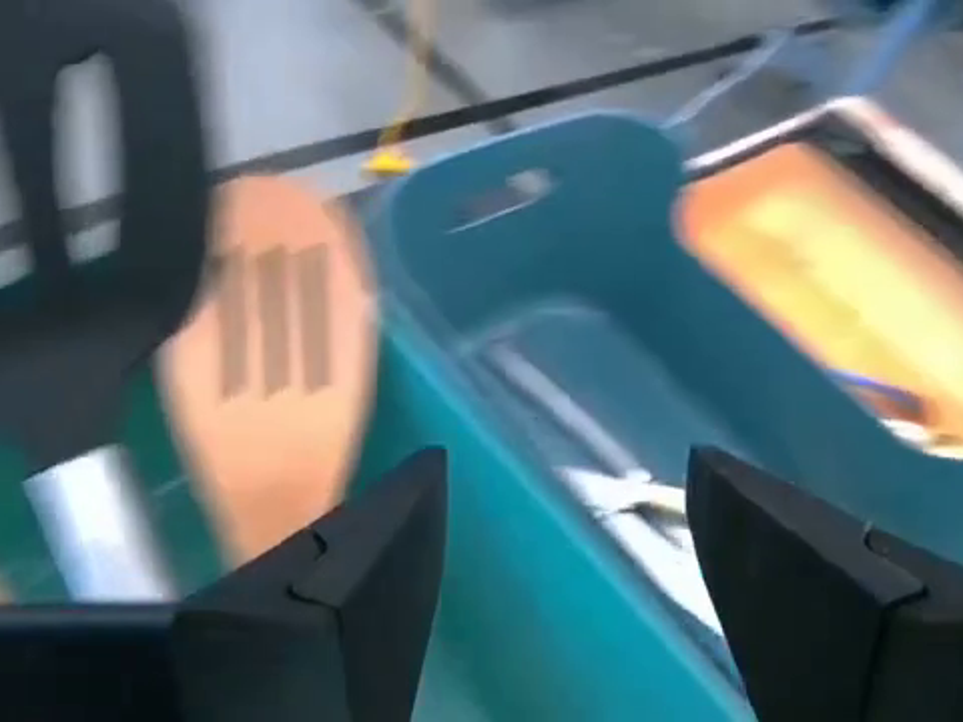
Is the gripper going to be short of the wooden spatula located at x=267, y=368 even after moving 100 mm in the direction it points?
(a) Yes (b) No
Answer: b
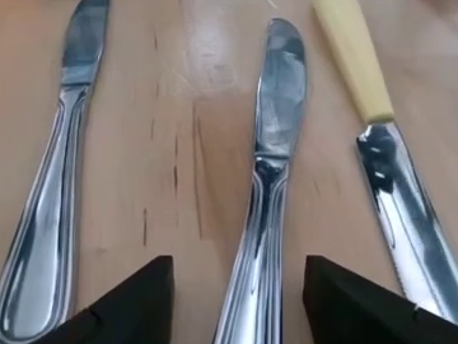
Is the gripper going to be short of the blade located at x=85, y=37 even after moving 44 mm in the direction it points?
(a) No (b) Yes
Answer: b
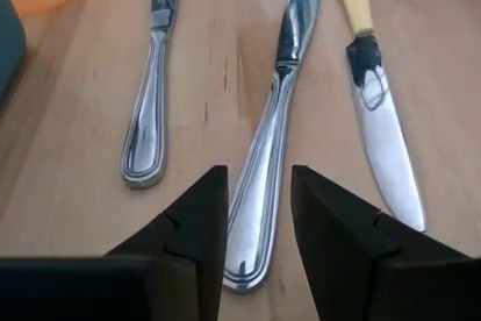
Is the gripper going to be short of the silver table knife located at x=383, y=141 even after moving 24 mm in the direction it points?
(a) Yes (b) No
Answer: a
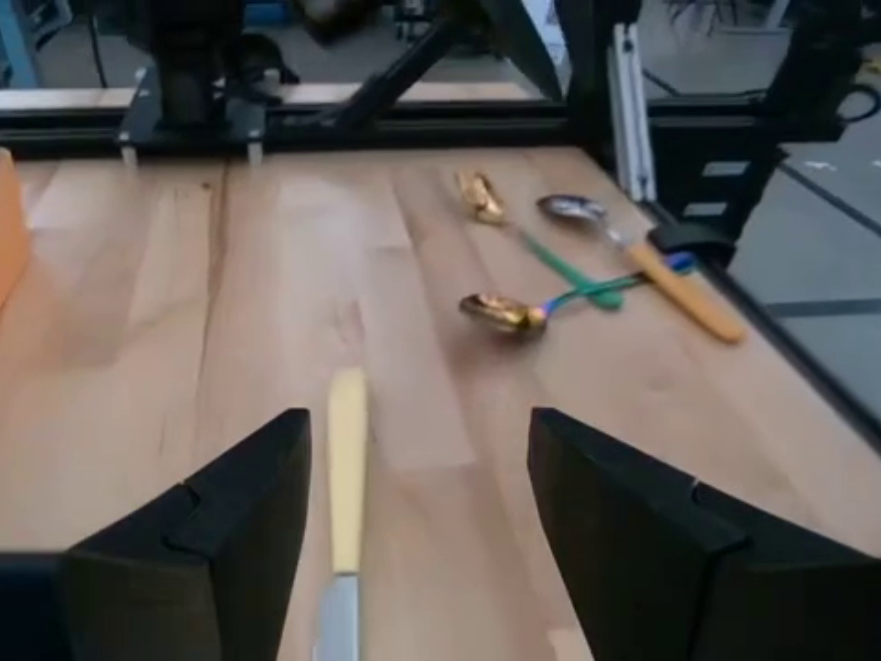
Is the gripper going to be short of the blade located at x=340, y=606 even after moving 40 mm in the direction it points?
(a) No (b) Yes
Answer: b
